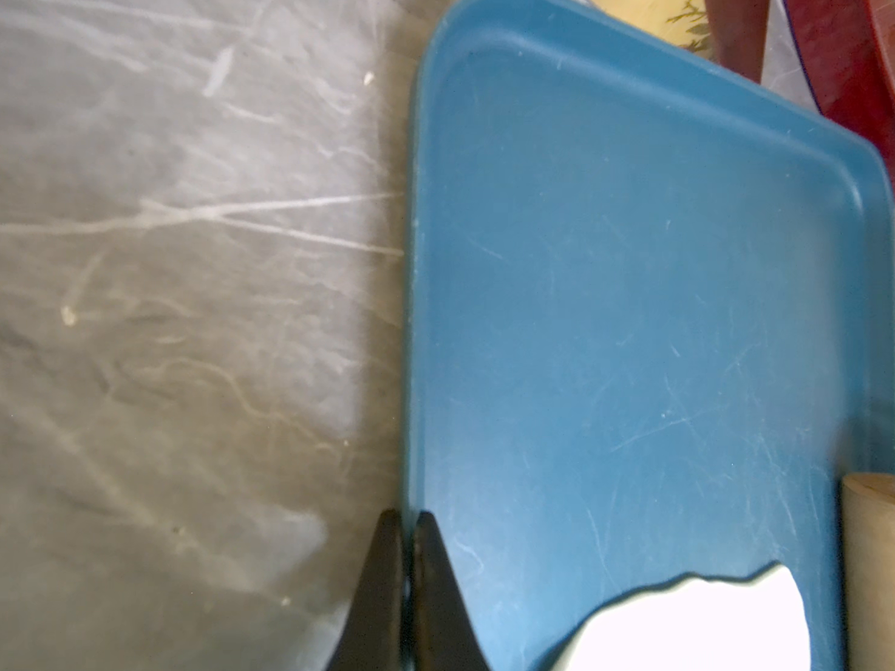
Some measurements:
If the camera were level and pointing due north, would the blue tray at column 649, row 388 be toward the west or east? East.
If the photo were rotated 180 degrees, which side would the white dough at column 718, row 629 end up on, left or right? Left.
